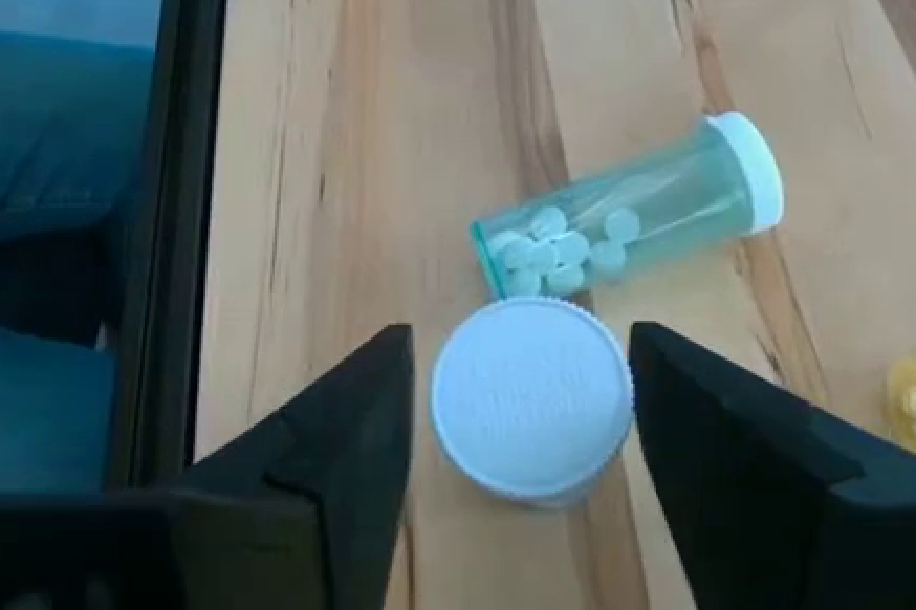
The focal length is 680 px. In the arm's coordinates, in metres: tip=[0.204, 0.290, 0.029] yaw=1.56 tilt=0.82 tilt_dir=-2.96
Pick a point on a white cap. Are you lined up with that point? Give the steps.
White cap: pixel (531, 380)
Where the gripper would land if lowered vertically: (533, 348)
Gap right in the picture ~ 0.001 m
Gap up in the picture ~ -0.009 m
Picture right, in the arm's axes = (cos(yaw), sin(yaw)) = (cos(1.56), sin(1.56)) = (0.011, 1.000)
Picture up, in the arm's axes = (-sin(yaw), cos(yaw)) = (-1.000, 0.011)
Move = gap right * picture right + gap up * picture up = 0.001 * (0.011, 1.000) + (-0.009) * (-1.000, 0.011) = (0.009, 0.001) m
Goal = tip + move = (0.204, 0.290) + (0.009, 0.001) = (0.213, 0.291) m
Length of the move = sqrt(0.009**2 + 0.001**2) = 0.009 m
Lined up (within 0.02 m)? 0.009 < 0.02, so yes
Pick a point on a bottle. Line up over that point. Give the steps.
Bottle: pixel (690, 198)
Where the gripper would land if lowered vertically: (533, 348)
Gap right in the picture ~ 0.032 m
Gap up in the picture ~ 0.037 m
Picture right, in the arm's axes = (cos(yaw), sin(yaw)) = (cos(1.56), sin(1.56)) = (0.011, 1.000)
Picture up, in the arm's axes = (-sin(yaw), cos(yaw)) = (-1.000, 0.011)
Move = gap right * picture right + gap up * picture up = 0.032 * (0.011, 1.000) + 0.037 * (-1.000, 0.011) = (-0.037, 0.032) m
Goal = tip + move = (0.204, 0.290) + (-0.037, 0.032) = (0.167, 0.322) m
Length of the move = sqrt((-0.037)**2 + 0.032**2) = 0.049 m
Lined up to begin with (within 0.02 m)? 0.049 >= 0.02, so no
